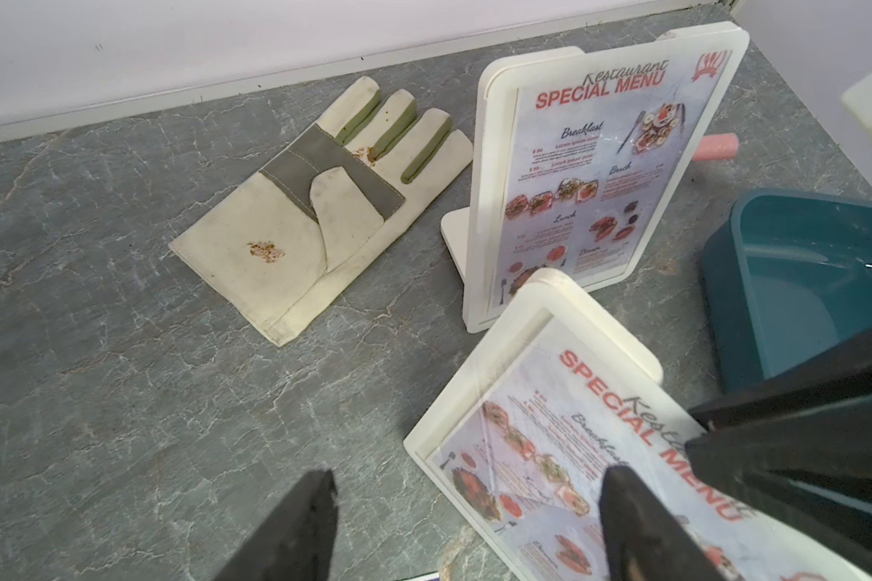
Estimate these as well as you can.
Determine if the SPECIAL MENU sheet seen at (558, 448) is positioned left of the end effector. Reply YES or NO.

NO

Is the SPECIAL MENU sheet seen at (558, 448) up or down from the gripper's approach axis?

Down

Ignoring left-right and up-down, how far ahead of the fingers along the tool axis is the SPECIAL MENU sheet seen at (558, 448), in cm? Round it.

Approx. 7 centimetres

